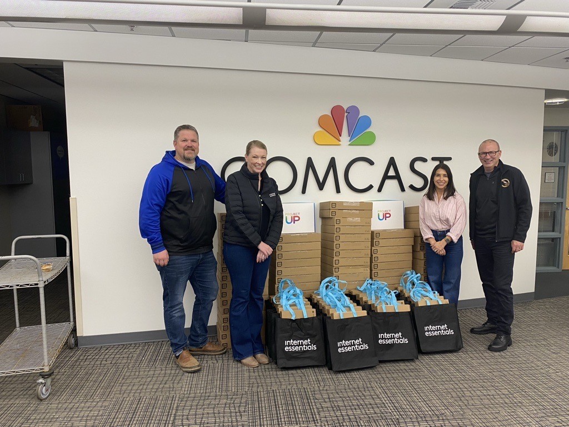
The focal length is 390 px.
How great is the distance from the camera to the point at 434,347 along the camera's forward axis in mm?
2971

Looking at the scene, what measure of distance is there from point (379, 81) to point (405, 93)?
0.30 meters

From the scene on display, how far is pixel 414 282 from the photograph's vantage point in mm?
3330

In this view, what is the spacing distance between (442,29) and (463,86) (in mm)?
1690

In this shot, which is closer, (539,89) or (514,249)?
(514,249)

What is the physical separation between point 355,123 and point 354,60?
1.82 feet

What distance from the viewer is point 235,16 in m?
2.20

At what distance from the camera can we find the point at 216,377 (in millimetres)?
2635

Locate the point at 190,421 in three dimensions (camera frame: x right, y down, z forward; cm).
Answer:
(-52, 115, 215)

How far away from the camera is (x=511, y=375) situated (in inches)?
104

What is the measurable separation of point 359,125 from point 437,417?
2.43m

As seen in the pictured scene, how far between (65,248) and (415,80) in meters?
5.77

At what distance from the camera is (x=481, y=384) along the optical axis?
2525 millimetres

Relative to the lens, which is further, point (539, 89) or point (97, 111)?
point (539, 89)

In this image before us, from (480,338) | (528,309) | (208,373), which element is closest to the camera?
(208,373)

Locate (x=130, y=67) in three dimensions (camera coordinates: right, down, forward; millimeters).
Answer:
(-1226, -1164, 3094)

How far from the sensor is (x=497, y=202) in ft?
10.1

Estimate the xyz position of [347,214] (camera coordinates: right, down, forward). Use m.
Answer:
(0.53, 0.01, 3.27)

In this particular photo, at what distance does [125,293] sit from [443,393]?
2.48 m

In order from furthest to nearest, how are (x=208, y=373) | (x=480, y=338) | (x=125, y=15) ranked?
1. (x=480, y=338)
2. (x=208, y=373)
3. (x=125, y=15)

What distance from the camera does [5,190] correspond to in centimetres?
556

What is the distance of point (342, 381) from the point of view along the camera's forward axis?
2572mm
